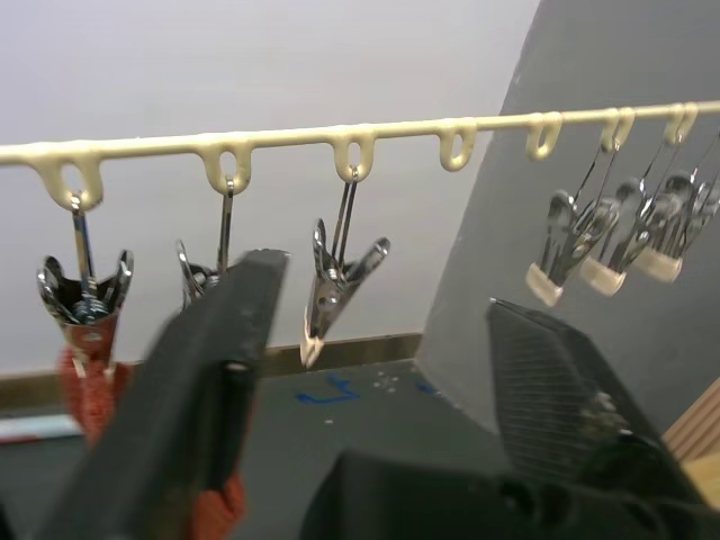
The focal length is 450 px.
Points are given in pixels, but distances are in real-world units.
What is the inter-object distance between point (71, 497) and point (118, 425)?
0.013 metres

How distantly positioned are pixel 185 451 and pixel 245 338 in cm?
2.3

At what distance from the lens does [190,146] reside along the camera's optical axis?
16.6 cm

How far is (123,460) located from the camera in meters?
0.072

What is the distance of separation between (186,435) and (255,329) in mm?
23

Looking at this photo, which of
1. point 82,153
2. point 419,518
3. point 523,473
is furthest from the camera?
point 82,153

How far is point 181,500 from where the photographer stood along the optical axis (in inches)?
2.95

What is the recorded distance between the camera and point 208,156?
171 mm

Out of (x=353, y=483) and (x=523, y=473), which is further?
(x=523, y=473)

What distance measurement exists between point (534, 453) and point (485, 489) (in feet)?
0.091

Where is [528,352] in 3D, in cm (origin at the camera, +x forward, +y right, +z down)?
(8.9, 3.4, 1.7)

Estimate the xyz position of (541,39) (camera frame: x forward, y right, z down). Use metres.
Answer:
(0.827, 0.341, -0.433)

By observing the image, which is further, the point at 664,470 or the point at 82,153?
the point at 82,153

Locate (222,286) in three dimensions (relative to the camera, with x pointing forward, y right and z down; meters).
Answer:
(0.091, -0.028, 0.003)

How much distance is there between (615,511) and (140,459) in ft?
0.230

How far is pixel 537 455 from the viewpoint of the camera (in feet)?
0.250

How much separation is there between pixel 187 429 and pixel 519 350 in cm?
6.6

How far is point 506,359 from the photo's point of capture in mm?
94

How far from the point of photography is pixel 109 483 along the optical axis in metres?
0.068

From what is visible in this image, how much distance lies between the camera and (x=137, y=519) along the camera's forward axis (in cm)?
6.5

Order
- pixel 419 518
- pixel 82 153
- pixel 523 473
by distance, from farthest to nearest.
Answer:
pixel 82 153 → pixel 523 473 → pixel 419 518

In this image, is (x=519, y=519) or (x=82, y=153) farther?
(x=82, y=153)

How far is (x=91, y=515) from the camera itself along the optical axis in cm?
6.3
